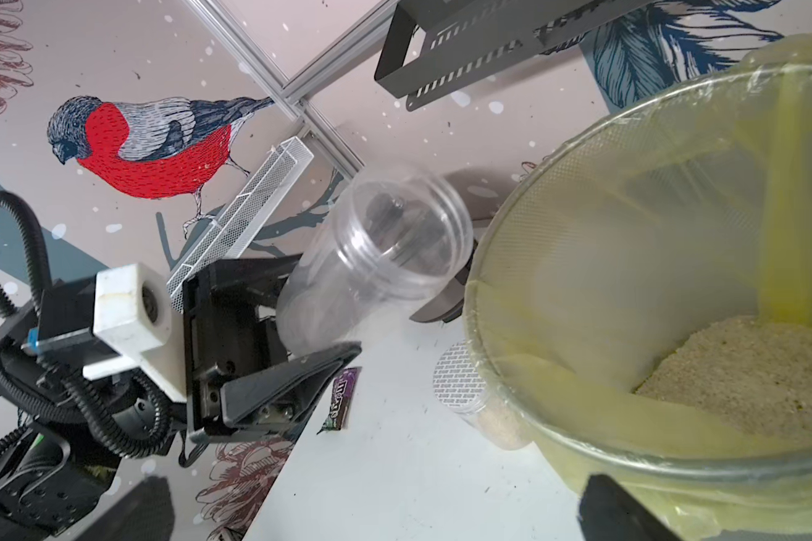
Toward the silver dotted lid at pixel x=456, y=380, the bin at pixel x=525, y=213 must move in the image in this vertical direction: down.
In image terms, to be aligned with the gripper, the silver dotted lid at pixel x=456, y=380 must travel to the left.
